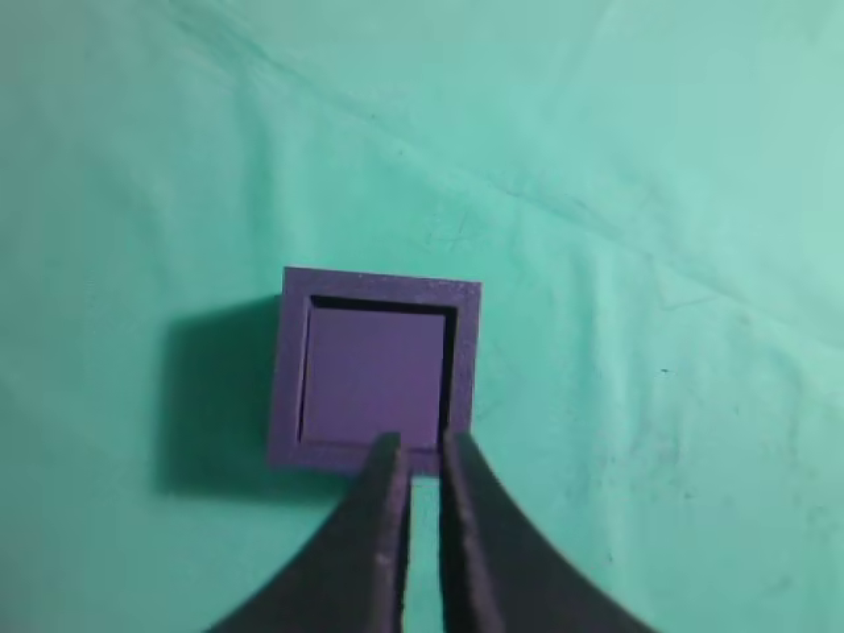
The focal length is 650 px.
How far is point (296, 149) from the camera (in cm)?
34.6
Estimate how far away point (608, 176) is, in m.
0.350
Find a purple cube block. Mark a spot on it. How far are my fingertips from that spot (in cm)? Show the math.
Where the fingertips would meet: at (418, 428), depth ≈ 12.1 cm
Purple cube block: at (376, 348), depth ≈ 26.7 cm
Forward = object depth − fingertip depth = 26.7 − 12.1 = 14.6 cm
Right of the fingertips ≈ -1.9 cm
Down from the fingertips ≈ -0.2 cm
Distance = √(forward² + right² + down²) = √(14.6² + (-1.9)² + (-0.2)²) = 14.7 cm
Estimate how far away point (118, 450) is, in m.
0.340
